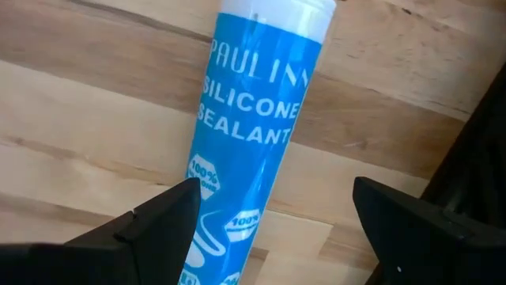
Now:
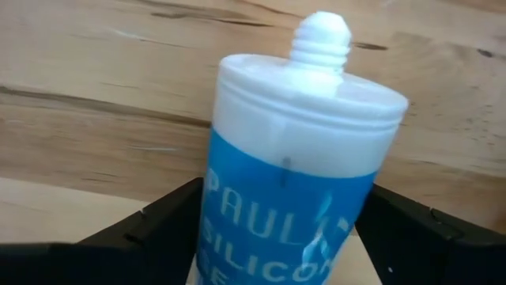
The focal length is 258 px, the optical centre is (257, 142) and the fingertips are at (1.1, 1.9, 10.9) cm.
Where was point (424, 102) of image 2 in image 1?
[369, 42]
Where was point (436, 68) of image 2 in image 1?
[376, 18]
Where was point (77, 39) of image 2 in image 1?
out of view
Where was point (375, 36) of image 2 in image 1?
out of view
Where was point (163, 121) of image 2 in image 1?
[186, 37]
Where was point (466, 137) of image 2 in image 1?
[396, 72]
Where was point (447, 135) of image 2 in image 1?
[384, 69]
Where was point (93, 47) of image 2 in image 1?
out of view
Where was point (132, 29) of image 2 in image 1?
out of view
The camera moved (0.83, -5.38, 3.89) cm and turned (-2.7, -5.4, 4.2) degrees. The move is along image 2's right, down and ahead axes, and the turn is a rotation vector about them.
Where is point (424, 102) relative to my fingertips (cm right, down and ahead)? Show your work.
In image 1: (369, 42)
Lens distortion: small
Corrected for the turn = (369, 42) rotated by (2.7, 5.4, -4.2) degrees = (393, 13)
Parallax in y = 13 − 102 = -89 px
Pixels from centre = 13 − 142 = -129 px
Depth = (focal length × move down − pixels from centre × move ahead) ÷ parallax = (258 × (-5.38) − (-129) × 3.89) ÷ (-89) = (-1388.04 − (-501.81)) ÷ (-89) = -886.23 ÷ (-89) = 10.0 cm
Right of the camera = (x − centre x) × depth ÷ focal length = (424 − 257) × 10.0 ÷ 258 = 6.5 cm
Down from the camera = (y − centre y) × depth ÷ focal length = (102 − 142) × 10.0 ÷ 258 = -1.6 cm
From the fingertips = (right, down, depth) − fingertips = (6.5, -1.6, 10.0) − (1.1, 1.9, 10.9) = (5.4, -3.5, -0.9) cm
Between the fingers? no
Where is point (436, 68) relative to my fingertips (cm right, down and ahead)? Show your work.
In image 1: (376, 18)
Lens distortion: small
Corrected for the turn = (376, 18) rotated by (2.7, 5.4, -4.2) degrees = (400, -14)
Parallax in y = -14 − 68 = -82 px
Pixels from centre = -14 − 142 = -156 px
Depth = (focal length × move down − pixels from centre × move ahead) ÷ parallax = (258 × (-5.38) − (-156) × 3.89) ÷ (-82) = (-1388.04 − (-606.84)) ÷ (-82) = -781.2 ÷ (-82) = 9.5 cm
Right of the camera = (x − centre x) × depth ÷ focal length = (436 − 257) × 9.5 ÷ 258 = 6.6 cm
Down from the camera = (y − centre y) × depth ÷ focal length = (68 − 142) × 9.5 ÷ 258 = -2.7 cm
From the fingertips = (right, down, depth) − fingertips = (6.6, -2.7, 9.5) − (1.1, 1.9, 10.9) = (5.5, -4.6, -1.4) cm
Between the fingers? no
